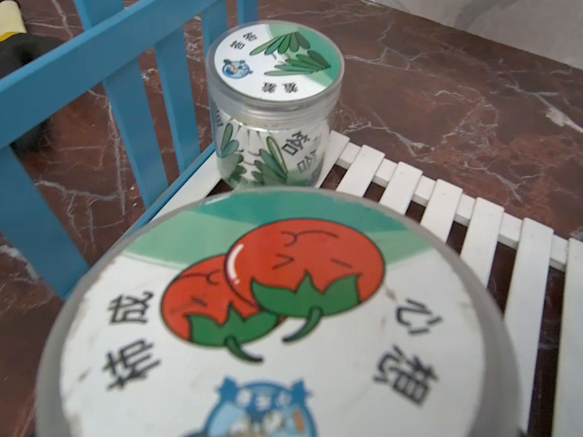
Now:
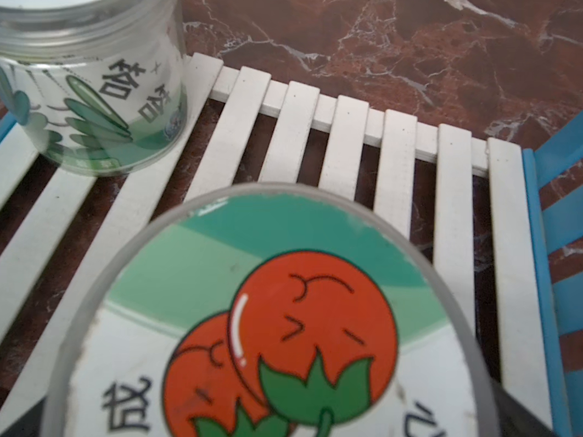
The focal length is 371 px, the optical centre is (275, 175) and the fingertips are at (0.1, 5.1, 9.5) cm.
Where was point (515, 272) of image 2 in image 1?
[578, 352]
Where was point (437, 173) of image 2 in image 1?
[516, 257]
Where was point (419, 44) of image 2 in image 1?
[516, 149]
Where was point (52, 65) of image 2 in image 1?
[263, 129]
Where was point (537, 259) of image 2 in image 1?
out of view
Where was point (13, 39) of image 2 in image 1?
[247, 112]
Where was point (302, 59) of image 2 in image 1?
[410, 145]
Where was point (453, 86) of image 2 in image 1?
[544, 190]
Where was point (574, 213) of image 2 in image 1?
out of view
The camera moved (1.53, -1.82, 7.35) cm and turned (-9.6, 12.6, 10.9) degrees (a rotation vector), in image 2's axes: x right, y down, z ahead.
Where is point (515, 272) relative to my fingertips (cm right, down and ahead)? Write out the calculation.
Match in image 1: (578, 352)
Lens distortion: small, but non-square pixels can throw off triangulation
Estimated depth: about 18.0 cm
Right of the camera: about 11.7 cm
Down from the camera: about 4.4 cm
Offset = (right, down, depth) - fingertips = (11.7, 4.4, 18.0) - (0.1, 5.1, 9.5) = (11.6, -0.7, 8.5) cm
Between the fingers? no
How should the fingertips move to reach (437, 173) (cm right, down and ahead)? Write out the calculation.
Match in image 1: (516, 257)
Lens distortion: small
Corrected for the turn = (516, 257) rotated by (9.6, -12.6, -10.9) degrees = (415, 154)
Shift in x = 415 - 437 = -22 px
Pixels from centre = 415 - 275 = 140 px
Depth = (focal length * move right - pixels from centre * move ahead) / shift = (371 * 1.53 - 140 * 7.35) / (-22) = (567.63 - 1029) / (-22) = -461.37 / (-22) = 21.0 cm
Right of the camera = (x - centre x) * depth / focal length = (437 - 275) * 21.0 / 371 = 9.2 cm
Down from the camera = (y - centre y) * depth / focal length = (173 - 175) * 21.0 / 371 = -0.1 cm
Offset = (right, down, depth) - fingertips = (9.2, -0.1, 21.0) - (0.1, 5.1, 9.5) = (9.1, -5.2, 11.5) cm
Between the fingers? no
